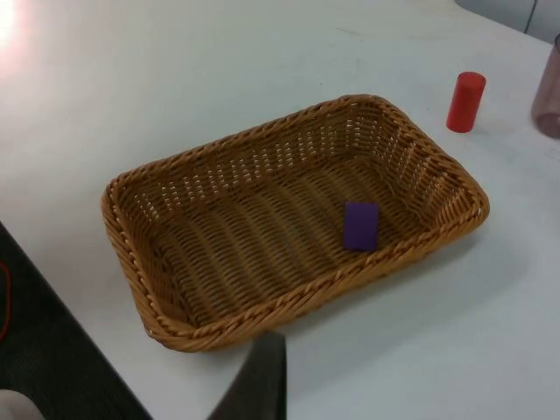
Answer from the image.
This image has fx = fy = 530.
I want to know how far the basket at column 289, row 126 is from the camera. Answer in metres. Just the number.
0.521
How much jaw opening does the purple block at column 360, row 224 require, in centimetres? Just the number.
2.9
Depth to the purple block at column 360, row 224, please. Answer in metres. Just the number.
0.469
